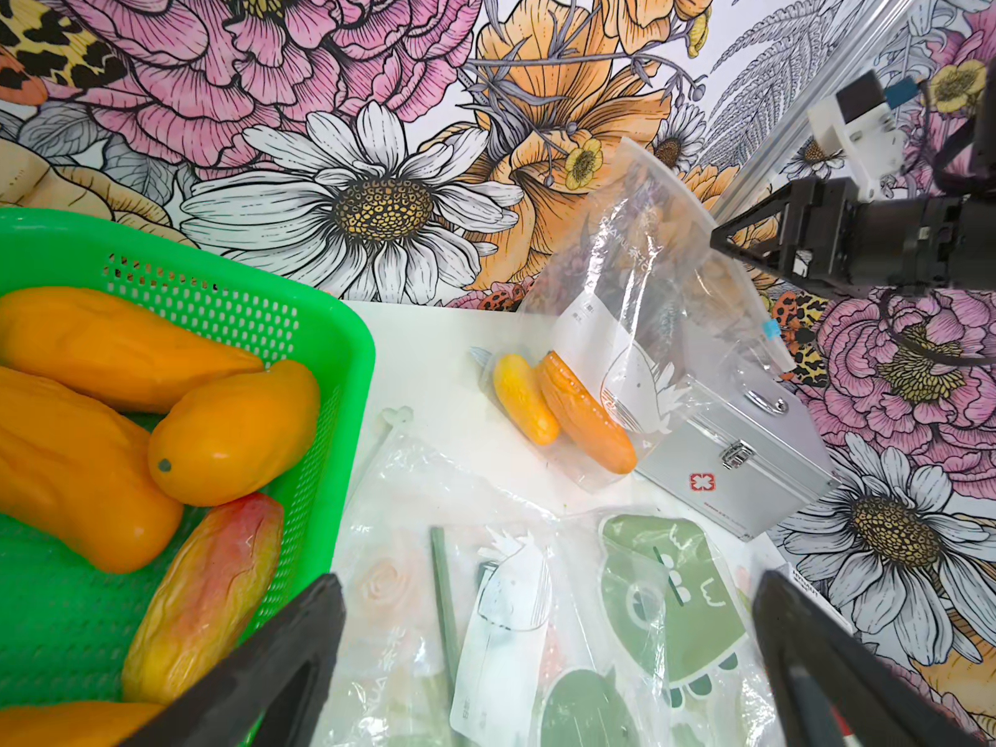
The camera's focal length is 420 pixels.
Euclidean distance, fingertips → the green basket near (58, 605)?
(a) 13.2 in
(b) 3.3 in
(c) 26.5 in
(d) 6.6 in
a
